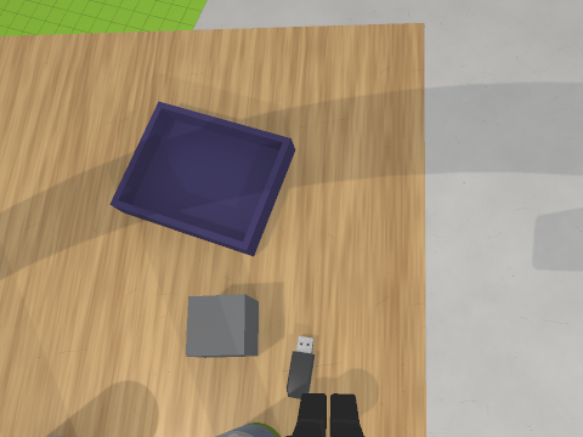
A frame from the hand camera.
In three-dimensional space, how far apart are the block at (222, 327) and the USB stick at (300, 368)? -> Approximately 6.9 cm
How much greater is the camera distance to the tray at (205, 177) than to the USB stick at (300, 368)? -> Approximately 6.7 cm
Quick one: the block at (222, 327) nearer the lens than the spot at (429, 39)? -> Yes
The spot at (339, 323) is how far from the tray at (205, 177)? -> Approximately 17.3 cm
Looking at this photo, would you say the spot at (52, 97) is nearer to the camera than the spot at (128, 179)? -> No
